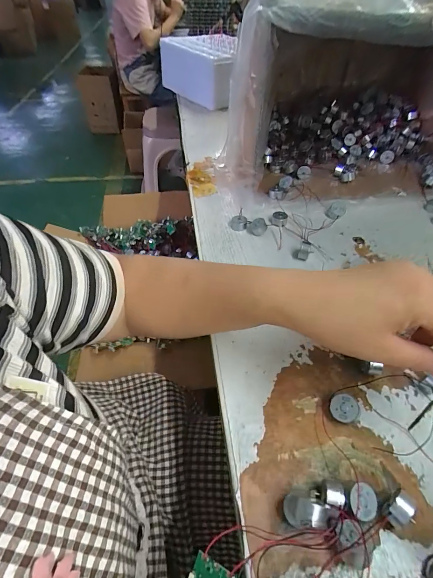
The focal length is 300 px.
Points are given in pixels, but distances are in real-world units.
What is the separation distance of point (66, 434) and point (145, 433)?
0.776 feet

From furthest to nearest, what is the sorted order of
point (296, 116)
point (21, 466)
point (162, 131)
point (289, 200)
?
point (162, 131), point (296, 116), point (289, 200), point (21, 466)

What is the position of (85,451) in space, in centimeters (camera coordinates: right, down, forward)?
(-8.5, 10.5, 19.7)

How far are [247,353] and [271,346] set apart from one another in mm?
29

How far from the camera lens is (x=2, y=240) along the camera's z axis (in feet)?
0.647

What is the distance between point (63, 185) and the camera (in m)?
2.040

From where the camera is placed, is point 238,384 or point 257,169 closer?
point 238,384

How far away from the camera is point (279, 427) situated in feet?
0.891

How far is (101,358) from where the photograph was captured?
55.5cm

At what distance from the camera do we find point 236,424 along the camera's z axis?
0.896 feet

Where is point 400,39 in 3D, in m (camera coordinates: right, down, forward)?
(0.223, -0.302, 0.368)

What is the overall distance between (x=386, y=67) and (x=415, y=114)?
0.106m

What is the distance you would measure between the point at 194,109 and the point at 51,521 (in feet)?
3.158

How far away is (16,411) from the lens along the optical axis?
16.9 centimetres

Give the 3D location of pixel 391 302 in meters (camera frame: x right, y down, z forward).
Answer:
(0.108, 0.009, 0.188)

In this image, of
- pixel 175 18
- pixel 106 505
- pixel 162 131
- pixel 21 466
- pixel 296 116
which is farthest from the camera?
pixel 175 18

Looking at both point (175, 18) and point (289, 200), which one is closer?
point (289, 200)

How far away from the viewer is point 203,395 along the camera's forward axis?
1.645 feet

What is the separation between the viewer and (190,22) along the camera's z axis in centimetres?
175.2

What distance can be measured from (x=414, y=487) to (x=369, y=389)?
0.265ft

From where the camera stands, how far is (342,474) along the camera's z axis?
0.250m

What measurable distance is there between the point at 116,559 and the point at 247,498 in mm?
98
